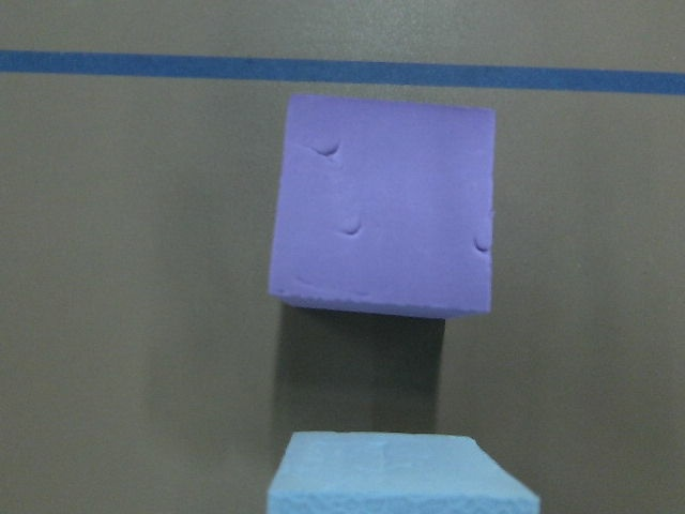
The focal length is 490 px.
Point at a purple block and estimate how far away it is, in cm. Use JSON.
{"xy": [383, 218], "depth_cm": 13.9}
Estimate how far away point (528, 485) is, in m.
0.185
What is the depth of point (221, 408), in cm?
18.9
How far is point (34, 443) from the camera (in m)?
0.188
